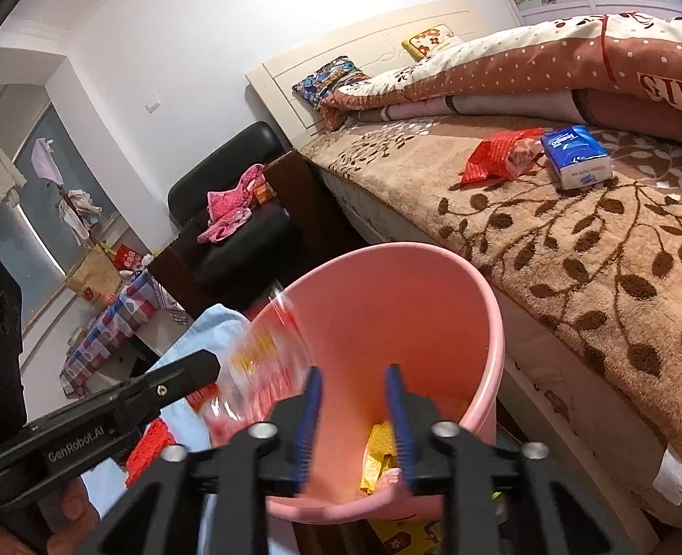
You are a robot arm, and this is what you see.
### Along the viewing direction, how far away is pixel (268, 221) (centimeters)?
127.2 centimeters

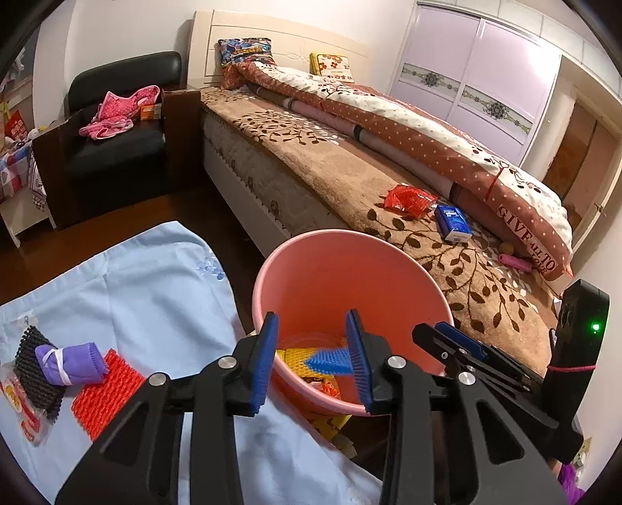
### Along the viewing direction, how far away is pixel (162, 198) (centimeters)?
104.0 centimeters

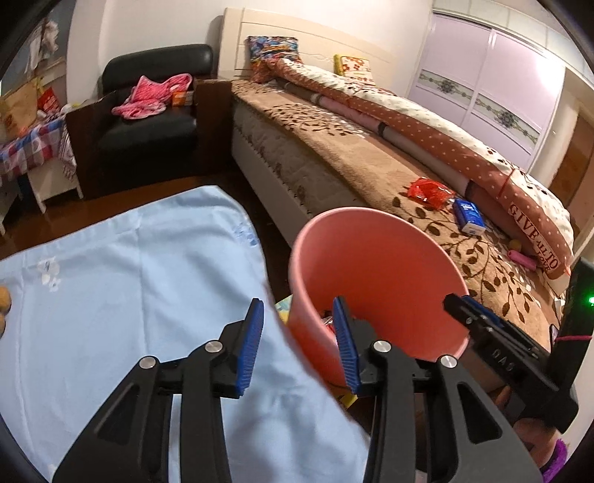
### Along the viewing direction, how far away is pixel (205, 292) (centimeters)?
20.5 centimeters

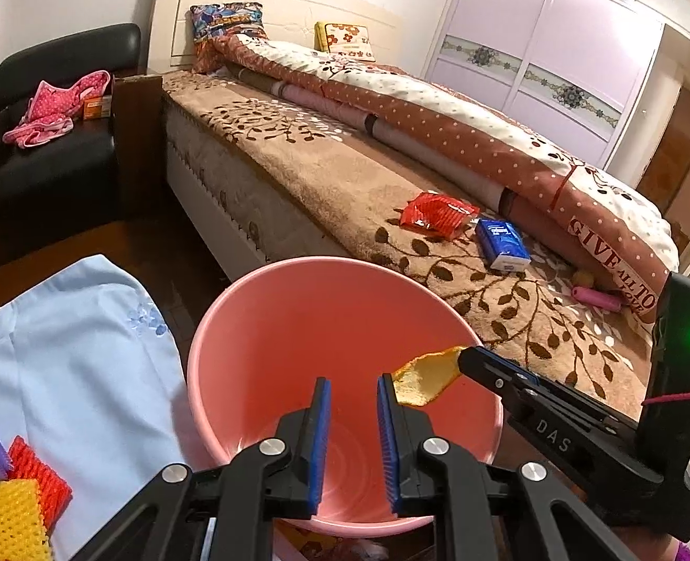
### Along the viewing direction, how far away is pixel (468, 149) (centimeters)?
47.1 centimeters

